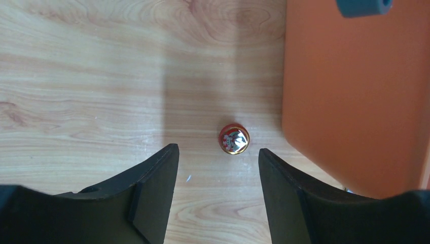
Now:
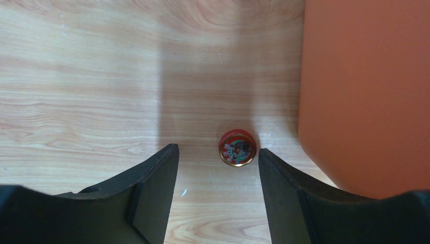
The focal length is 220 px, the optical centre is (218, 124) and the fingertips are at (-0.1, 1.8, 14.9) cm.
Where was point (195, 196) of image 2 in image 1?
[198, 181]
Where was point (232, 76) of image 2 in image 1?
[230, 81]
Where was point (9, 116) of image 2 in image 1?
[42, 111]
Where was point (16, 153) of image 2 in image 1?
[43, 144]
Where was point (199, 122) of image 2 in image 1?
[202, 117]
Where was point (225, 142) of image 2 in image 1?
[224, 133]
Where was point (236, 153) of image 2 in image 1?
[233, 142]
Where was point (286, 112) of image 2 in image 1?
[272, 110]
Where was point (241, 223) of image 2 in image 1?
[235, 205]
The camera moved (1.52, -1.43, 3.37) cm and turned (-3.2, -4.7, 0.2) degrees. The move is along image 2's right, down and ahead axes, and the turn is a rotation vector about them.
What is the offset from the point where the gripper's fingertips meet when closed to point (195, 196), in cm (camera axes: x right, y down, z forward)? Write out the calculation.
Same point in image 1: (198, 181)
Lens distortion: small
With the camera's turn undone = (198, 181) rotated by (3.2, 4.7, -0.2) degrees = (216, 168)
Disparity in y = 168 - 196 = -28 px
Pixels from centre = 168 - 124 = 44 px
Depth = (focal length · move down - pixels from centre · move ahead) / disparity = (220 · (-1.43) - 44 · 3.37) / (-28) = (-314.6 - 148.28) / (-28) = -462.88 / (-28) = 16.5 cm
Right of the camera = (x - centre x) · depth / focal length = (195 - 218) · 16.5 / 220 = -1.7 cm
Down from the camera = (y - centre y) · depth / focal length = (196 - 124) · 16.5 / 220 = 5.4 cm
Offset = (right, down, depth) - fingertips = (-1.7, 5.4, 16.5) - (-0.1, 1.8, 14.9) = (-1.6, 3.6, 1.6) cm
Between the fingers? no
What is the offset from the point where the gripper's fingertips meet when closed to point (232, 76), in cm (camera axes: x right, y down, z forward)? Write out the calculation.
Same point in image 1: (230, 81)
Lens distortion: small
With the camera's turn undone = (230, 81) rotated by (3.2, 4.7, -0.2) degrees = (248, 68)
Disparity in x = 248 - 232 = 16 px
Pixels from centre = 248 - 218 = 30 px
Depth = (focal length · move right - pixels from centre · move ahead) / disparity = (220 · 1.52 - 30 · 3.37) / 16 = (334.4 - 101.1) / 16 = 233.3 / 16 = 14.6 cm
Right of the camera = (x - centre x) · depth / focal length = (232 - 218) · 14.6 / 220 = 0.9 cm
Down from the camera = (y - centre y) · depth / focal length = (76 - 124) · 14.6 / 220 = -3.2 cm
Offset = (right, down, depth) - fingertips = (0.9, -3.2, 14.6) - (-0.1, 1.8, 14.9) = (1.0, -5.0, -0.3) cm
Between the fingers? no
